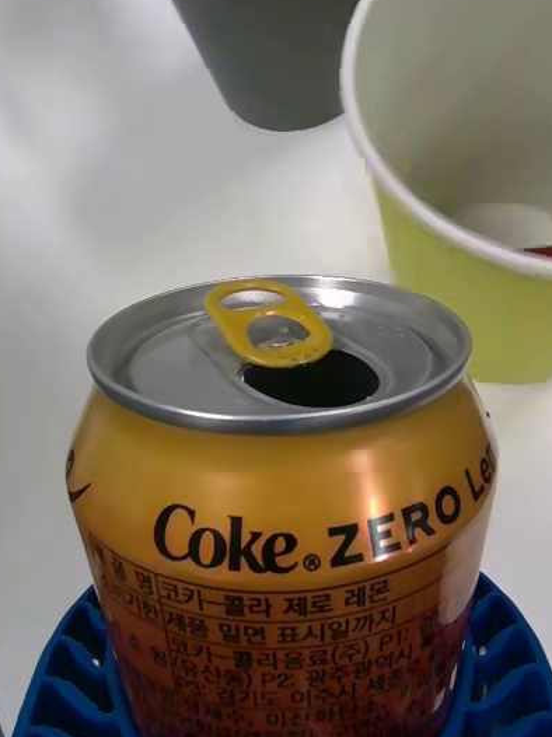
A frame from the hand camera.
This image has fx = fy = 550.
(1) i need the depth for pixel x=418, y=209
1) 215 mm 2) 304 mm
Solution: 1
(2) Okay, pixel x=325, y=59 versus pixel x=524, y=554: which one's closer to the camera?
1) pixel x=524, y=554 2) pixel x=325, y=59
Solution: 1
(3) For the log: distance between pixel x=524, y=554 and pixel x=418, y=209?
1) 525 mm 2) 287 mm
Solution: 2
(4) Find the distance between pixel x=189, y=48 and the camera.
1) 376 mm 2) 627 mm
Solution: 2
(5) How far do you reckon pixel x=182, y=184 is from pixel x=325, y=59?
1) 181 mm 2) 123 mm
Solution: 1
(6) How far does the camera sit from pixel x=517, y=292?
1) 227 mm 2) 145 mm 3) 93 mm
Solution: 1
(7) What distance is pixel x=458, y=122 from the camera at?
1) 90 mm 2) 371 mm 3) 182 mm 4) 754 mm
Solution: 2
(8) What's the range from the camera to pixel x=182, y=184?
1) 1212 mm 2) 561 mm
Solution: 2
